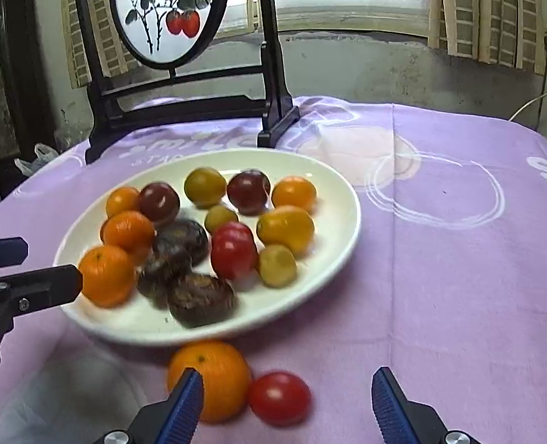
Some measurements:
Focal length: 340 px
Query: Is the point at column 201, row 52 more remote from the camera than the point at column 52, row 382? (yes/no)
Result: yes
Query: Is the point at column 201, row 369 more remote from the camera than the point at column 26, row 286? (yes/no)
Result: yes
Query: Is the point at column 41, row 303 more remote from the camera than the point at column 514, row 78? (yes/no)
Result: no
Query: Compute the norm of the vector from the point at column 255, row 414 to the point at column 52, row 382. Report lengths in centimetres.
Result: about 15.4 cm
